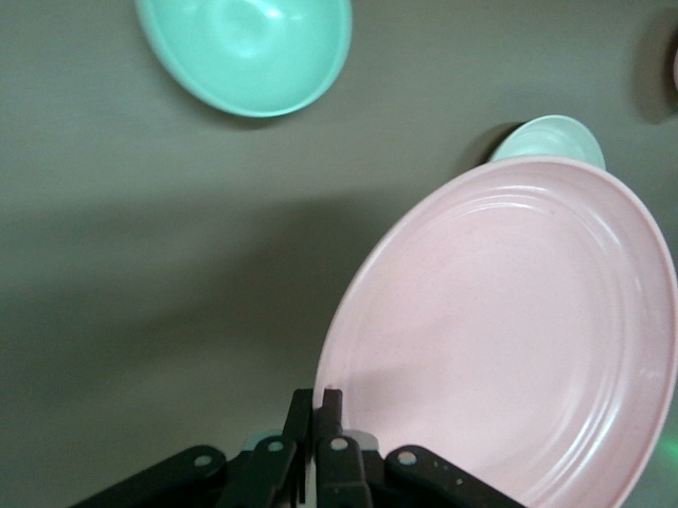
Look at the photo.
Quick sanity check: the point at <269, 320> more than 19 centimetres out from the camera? Yes
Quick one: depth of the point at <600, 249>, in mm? About 200 millimetres from the camera.
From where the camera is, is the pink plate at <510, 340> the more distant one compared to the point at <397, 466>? Yes
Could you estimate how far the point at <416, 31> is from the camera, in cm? 37 centimetres.
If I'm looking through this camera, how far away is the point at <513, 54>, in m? Approximately 0.42 metres.
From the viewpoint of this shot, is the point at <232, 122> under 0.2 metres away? No
